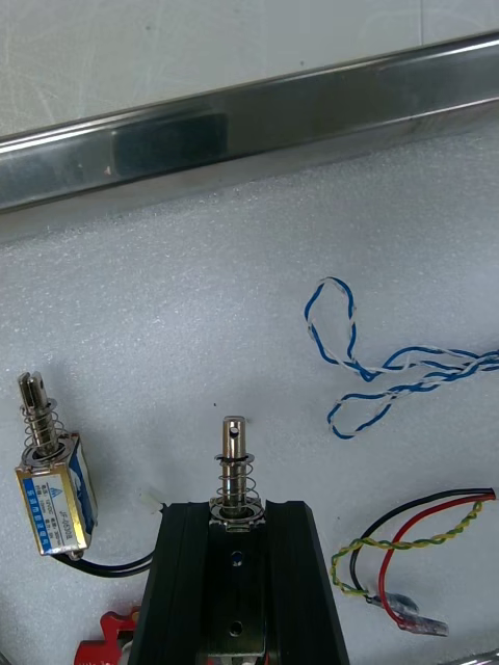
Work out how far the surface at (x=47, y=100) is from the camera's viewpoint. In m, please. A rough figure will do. about 0.09 metres
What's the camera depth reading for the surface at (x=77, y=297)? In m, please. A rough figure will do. about 0.11 metres
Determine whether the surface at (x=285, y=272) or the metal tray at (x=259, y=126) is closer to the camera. the metal tray at (x=259, y=126)
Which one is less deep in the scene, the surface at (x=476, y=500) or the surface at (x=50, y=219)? the surface at (x=50, y=219)
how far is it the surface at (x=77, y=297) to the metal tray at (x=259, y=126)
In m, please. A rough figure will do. about 0.06 metres
